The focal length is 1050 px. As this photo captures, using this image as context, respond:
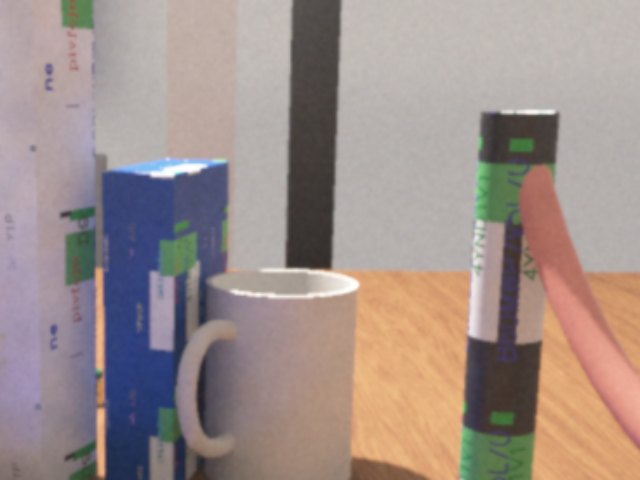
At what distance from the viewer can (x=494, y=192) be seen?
0.33m

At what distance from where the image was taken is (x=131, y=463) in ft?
1.80

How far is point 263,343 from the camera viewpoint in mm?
545

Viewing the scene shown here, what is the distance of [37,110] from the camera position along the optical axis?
19.60 inches

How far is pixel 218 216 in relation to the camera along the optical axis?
0.60 metres

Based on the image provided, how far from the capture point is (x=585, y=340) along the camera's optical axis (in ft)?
0.99

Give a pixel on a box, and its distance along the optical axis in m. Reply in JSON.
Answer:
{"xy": [155, 312], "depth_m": 0.535}

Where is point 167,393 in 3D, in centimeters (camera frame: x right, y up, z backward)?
(-7.9, -8.0, -54.0)

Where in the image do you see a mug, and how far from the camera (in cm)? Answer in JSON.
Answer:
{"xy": [273, 381], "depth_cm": 54.7}

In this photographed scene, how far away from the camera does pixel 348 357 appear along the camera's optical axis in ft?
1.87

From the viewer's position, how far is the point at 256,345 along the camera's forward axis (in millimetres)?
546
